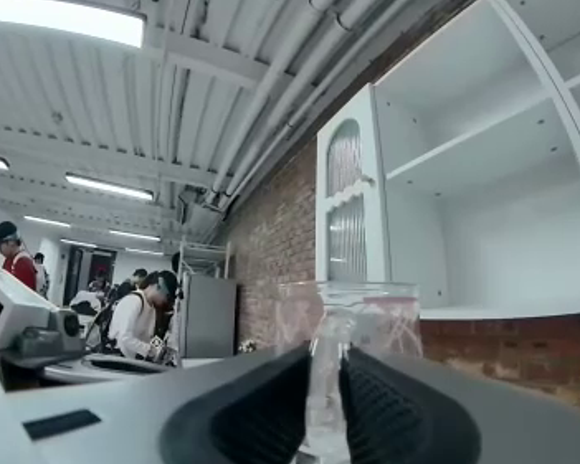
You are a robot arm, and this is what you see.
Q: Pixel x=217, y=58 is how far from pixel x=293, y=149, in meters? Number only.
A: 0.91
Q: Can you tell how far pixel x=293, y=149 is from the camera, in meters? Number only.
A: 2.02
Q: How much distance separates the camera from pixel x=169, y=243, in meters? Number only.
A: 4.32
